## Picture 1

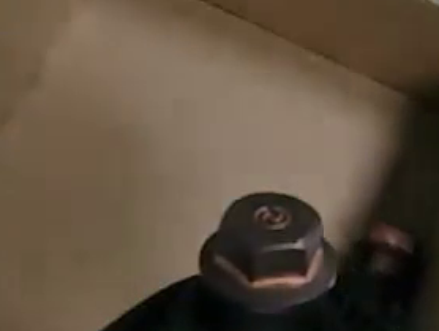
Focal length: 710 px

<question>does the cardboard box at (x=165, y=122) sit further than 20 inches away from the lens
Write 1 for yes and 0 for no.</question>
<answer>0</answer>
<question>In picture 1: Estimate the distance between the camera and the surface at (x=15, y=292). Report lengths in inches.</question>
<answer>The camera is 9.0 inches from the surface at (x=15, y=292).</answer>
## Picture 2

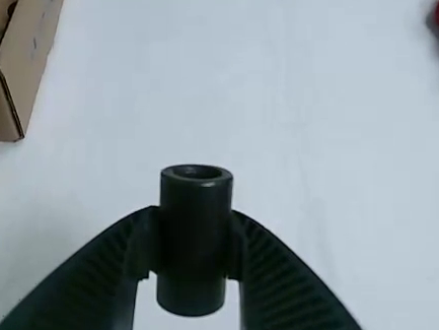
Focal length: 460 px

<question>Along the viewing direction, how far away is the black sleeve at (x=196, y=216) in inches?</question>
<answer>I'd estimate 4.8 inches.</answer>
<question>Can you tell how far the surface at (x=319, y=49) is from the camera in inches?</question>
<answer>The depth is 13.2 inches.</answer>
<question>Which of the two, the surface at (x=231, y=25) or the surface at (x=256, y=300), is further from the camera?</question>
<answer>The surface at (x=231, y=25), it's more distant.</answer>
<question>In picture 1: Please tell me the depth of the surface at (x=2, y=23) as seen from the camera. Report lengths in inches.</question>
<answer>Maybe 8.9 inches.</answer>
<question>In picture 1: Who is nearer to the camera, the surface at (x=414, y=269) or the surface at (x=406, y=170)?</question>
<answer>I'd say the surface at (x=414, y=269).</answer>
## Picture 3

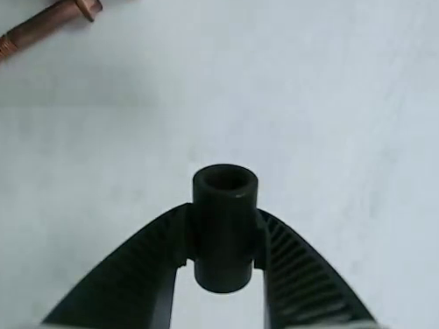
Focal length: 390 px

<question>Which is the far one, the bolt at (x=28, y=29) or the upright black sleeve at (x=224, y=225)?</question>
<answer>The bolt is more distant.</answer>
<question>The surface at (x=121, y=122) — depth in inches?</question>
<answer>I'd say 8.3 inches.</answer>
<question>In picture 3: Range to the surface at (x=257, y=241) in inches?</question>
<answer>Maybe 5.0 inches.</answer>
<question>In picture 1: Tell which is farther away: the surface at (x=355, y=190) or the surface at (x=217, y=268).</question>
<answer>The surface at (x=355, y=190) is deeper.</answer>
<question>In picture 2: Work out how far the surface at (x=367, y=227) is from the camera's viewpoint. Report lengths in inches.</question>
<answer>It's 9.9 inches away.</answer>
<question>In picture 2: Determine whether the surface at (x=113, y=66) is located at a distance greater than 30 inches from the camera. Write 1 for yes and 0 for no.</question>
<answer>0</answer>
